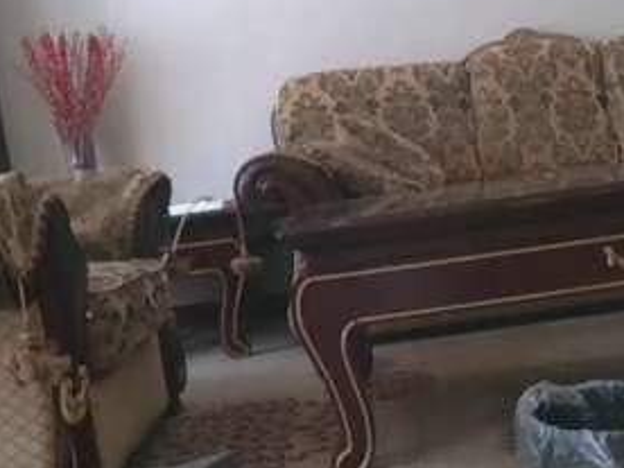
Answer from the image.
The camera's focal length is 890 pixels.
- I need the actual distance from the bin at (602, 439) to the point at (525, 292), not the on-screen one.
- 70 cm
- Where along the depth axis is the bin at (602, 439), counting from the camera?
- 103 cm
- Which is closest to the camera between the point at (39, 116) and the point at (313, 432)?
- The point at (313, 432)
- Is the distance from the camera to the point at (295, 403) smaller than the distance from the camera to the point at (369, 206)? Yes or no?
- No
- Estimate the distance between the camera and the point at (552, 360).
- 240 cm
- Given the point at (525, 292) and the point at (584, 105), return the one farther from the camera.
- The point at (584, 105)
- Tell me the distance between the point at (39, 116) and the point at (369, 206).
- 223 cm
